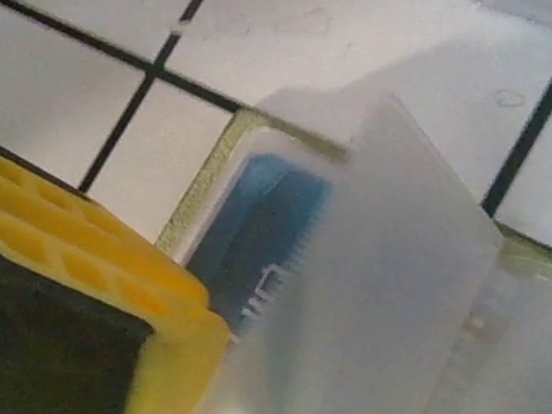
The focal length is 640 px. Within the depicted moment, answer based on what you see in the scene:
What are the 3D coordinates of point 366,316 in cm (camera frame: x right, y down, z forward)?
(2.0, 2.4, 14.1)

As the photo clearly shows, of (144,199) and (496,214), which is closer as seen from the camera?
(496,214)

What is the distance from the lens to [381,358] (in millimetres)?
139

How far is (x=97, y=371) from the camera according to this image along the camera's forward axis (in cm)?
9.2

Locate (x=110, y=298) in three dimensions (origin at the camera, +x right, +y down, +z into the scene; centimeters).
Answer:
(-2.6, 1.4, 9.9)

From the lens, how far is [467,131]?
157 millimetres

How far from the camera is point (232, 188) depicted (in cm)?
16.2

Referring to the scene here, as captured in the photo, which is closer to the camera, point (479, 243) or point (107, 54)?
point (479, 243)

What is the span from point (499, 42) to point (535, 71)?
1.1 cm

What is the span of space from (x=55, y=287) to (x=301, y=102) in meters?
0.099

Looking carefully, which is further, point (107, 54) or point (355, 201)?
point (107, 54)

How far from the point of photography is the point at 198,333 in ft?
0.361

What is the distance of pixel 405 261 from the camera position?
0.472ft

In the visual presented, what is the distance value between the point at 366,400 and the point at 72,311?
75 millimetres

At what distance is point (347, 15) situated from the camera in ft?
0.573

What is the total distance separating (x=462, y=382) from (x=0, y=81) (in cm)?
16.3

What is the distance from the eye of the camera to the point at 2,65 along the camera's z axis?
20.3cm

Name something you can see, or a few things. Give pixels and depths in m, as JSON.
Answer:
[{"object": "raised leaf", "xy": [386, 275], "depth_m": 0.143}]
